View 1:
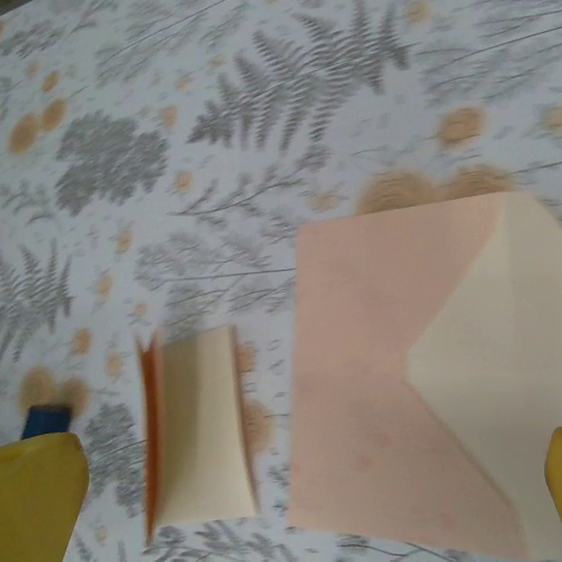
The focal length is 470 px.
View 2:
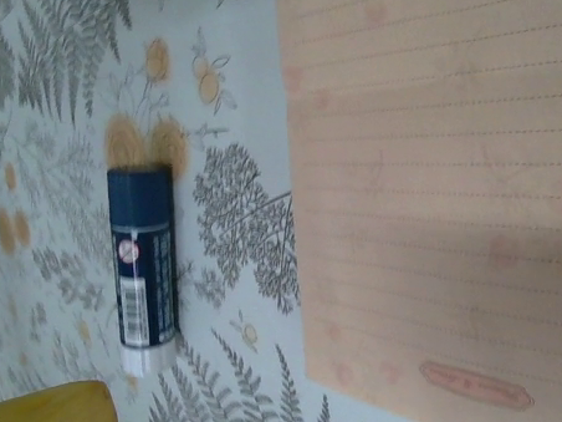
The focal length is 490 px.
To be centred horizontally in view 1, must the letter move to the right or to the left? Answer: right
